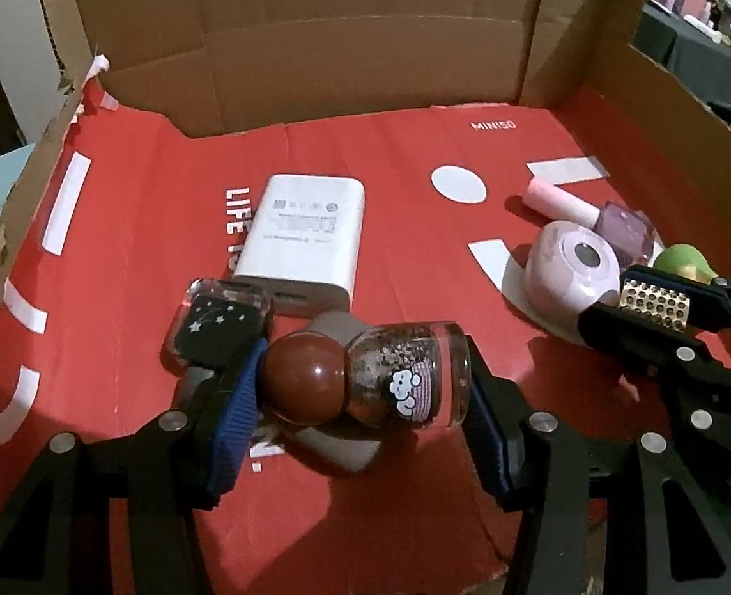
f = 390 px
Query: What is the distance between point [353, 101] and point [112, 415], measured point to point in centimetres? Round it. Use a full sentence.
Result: The vector from point [353, 101] to point [112, 415] has a length of 22 centimetres.
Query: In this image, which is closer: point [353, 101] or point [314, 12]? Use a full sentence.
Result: Point [353, 101] and point [314, 12] differ in depth, and the closer of them is point [314, 12].
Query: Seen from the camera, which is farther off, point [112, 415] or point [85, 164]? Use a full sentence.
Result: In terms of distance to the camera, between point [112, 415] and point [85, 164] the larger belongs to point [85, 164].
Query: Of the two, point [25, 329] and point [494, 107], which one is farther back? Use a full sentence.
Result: Looking at point [25, 329] and point [494, 107], the one further back is point [494, 107].
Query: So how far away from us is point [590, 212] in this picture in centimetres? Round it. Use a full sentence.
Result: Relative to the camera, point [590, 212] sits at a depth of 18 centimetres.
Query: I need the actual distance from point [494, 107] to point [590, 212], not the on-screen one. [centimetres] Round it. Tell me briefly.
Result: Between point [494, 107] and point [590, 212], the distance is 12 centimetres.
